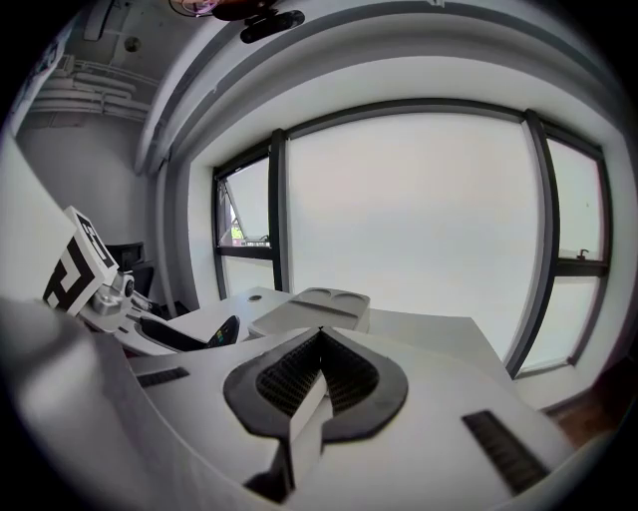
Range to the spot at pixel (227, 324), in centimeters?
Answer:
14.0
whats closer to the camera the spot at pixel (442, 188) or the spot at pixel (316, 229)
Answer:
spot at pixel (442, 188)
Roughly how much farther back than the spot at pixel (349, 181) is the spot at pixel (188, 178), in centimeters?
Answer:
25.9
